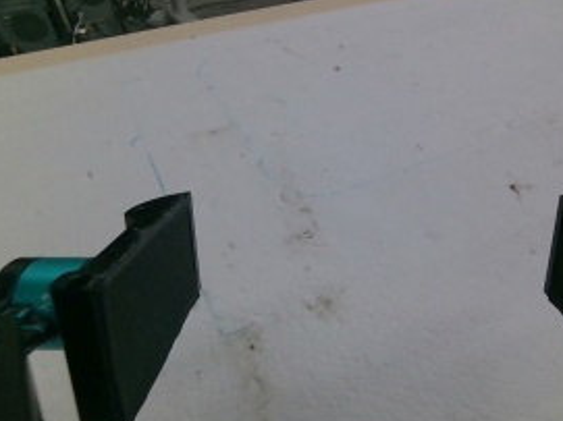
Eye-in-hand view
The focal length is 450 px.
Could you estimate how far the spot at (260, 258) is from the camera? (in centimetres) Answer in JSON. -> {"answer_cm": 21.3}
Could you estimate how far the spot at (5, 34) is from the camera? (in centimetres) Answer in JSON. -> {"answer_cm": 125.5}
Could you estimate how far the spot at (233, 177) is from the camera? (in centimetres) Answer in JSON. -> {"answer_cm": 25.2}
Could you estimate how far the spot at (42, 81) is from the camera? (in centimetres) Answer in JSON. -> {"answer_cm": 32.9}
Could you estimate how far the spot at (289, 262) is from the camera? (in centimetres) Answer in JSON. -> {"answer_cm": 21.0}
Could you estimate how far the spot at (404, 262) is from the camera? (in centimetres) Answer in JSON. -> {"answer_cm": 20.7}
